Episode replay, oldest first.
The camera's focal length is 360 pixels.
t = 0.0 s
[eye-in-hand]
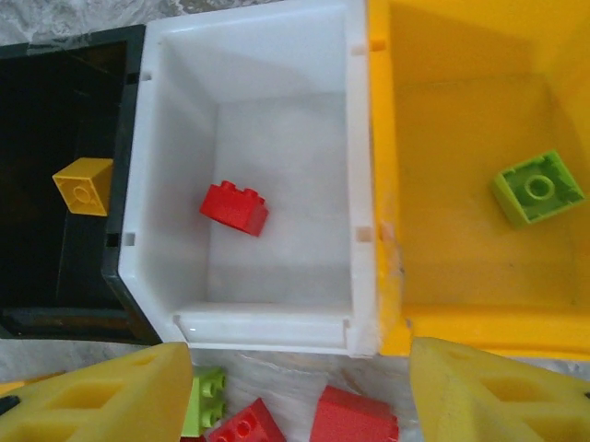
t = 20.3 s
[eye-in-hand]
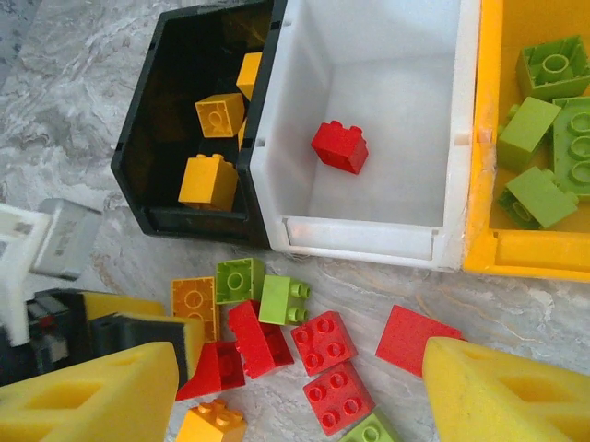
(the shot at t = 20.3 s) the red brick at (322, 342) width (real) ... 0.034 metres
